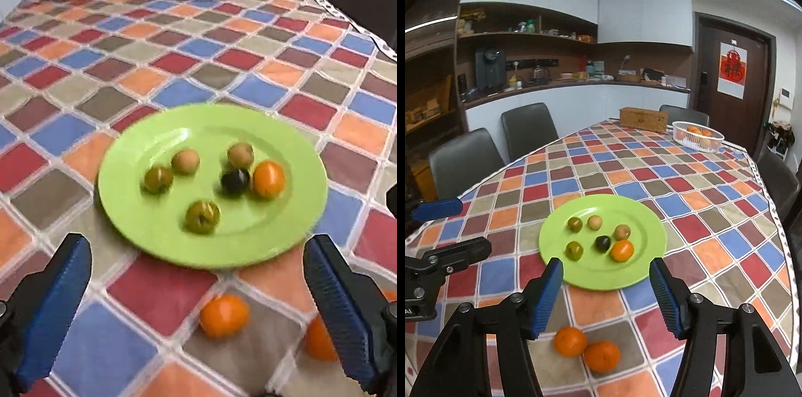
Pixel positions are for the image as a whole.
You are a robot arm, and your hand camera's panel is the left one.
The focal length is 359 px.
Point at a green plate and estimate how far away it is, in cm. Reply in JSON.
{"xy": [283, 246], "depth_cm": 27.3}
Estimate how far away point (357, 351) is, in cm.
7.1
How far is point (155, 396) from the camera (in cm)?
19.7
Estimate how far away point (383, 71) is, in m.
0.563
